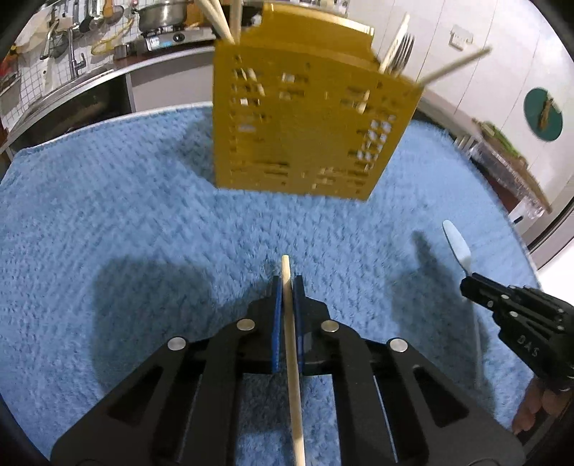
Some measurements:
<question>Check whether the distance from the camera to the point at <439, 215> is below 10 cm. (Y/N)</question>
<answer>N.</answer>
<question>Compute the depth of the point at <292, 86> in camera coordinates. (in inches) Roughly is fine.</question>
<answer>5 in.</answer>
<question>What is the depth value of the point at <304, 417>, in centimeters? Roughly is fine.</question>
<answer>10 cm.</answer>
